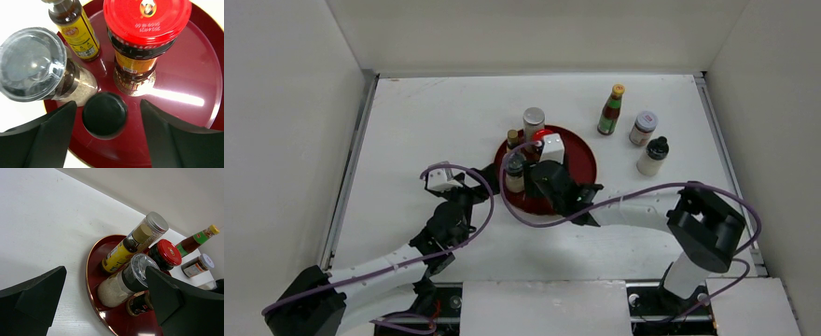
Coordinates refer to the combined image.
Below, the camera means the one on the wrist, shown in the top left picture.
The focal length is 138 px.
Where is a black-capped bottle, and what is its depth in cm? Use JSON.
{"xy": [104, 117], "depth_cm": 11.1}
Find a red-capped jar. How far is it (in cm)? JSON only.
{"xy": [147, 21], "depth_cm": 10.0}
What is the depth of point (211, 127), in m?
0.20
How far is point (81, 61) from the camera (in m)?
0.24
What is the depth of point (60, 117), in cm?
10.6
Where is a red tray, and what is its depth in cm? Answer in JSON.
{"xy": [196, 87], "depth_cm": 21.8}
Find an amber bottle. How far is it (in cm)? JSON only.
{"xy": [75, 31], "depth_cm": 15.6}
